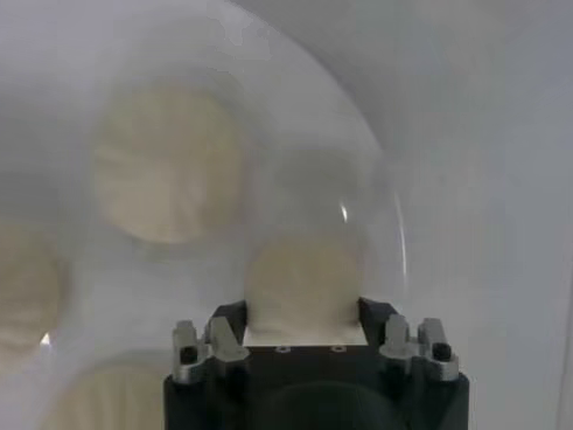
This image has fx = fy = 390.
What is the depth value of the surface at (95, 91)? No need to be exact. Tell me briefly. 0.19 meters or so.
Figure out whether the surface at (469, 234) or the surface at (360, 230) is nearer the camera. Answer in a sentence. The surface at (360, 230) is closer.
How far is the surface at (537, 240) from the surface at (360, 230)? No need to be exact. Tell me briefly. Roughly 0.18 meters in a straight line.
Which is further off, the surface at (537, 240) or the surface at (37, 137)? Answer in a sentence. The surface at (537, 240) is the more distant one.
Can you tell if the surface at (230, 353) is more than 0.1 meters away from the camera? yes
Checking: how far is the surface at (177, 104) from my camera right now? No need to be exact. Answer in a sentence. The depth is 0.20 meters.
